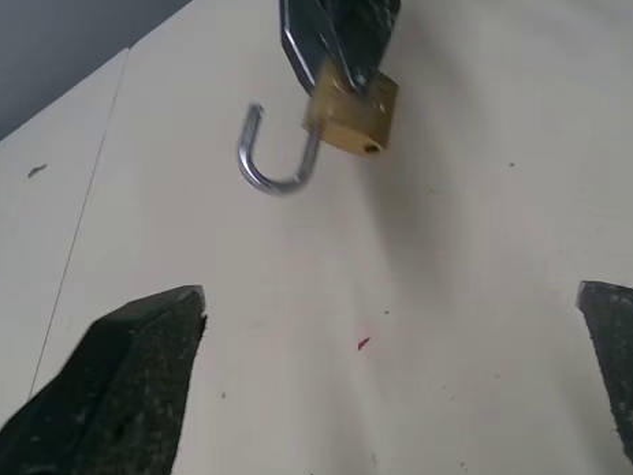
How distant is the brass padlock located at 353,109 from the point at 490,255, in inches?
Around 3.1 inches.
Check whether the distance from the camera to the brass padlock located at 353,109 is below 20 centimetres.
Yes.
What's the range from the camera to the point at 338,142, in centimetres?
Around 15.4 centimetres.
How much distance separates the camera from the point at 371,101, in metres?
Around 0.148 metres.
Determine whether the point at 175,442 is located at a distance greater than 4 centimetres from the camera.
Yes.
